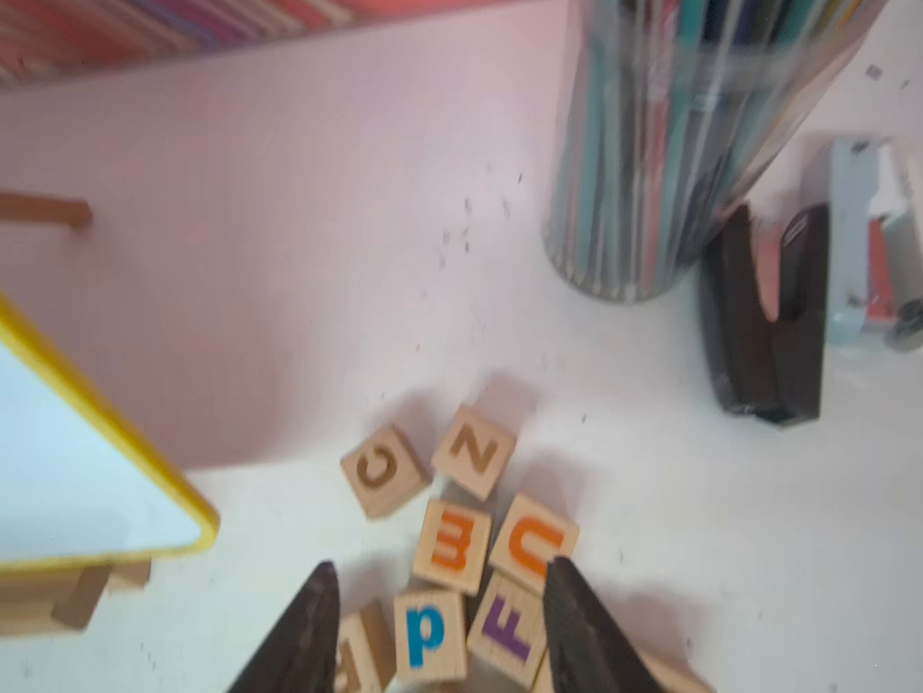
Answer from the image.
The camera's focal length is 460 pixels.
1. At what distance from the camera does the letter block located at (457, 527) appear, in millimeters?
Around 201 millimeters.
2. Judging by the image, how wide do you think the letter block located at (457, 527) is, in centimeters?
That'd be about 3.0 centimeters.
